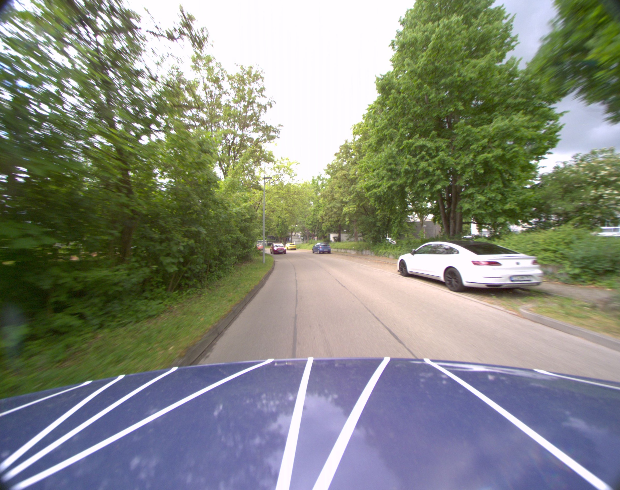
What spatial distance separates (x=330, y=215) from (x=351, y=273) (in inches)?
407

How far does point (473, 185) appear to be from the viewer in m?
10.4

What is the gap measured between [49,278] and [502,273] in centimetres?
846

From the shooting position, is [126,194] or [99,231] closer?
[99,231]

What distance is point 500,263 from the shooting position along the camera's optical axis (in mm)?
5296

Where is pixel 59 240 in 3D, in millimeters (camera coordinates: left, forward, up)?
(3347, 3036, 58)

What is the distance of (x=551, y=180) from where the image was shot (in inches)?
410

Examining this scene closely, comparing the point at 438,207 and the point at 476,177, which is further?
the point at 438,207

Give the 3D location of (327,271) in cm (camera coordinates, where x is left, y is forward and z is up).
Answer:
(-101, 1278, -150)

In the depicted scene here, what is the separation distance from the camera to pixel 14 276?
9.72ft

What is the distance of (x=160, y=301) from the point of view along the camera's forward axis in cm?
567

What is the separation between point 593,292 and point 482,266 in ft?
11.3

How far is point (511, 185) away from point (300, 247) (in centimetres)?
4207

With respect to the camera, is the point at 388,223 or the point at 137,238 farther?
the point at 388,223

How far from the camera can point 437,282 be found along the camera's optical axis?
702cm

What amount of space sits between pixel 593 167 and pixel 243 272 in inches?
612

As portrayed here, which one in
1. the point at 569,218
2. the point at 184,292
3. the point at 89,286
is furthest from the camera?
the point at 569,218

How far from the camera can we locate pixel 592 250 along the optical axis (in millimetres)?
6298

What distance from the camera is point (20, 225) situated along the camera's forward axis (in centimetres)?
272

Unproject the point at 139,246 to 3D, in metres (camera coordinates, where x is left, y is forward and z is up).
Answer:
(3.62, 4.83, -0.03)

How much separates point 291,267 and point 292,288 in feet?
22.7

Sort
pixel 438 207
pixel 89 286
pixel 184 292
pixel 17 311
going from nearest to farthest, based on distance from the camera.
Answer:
pixel 89 286, pixel 17 311, pixel 184 292, pixel 438 207

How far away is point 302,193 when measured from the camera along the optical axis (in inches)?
1027
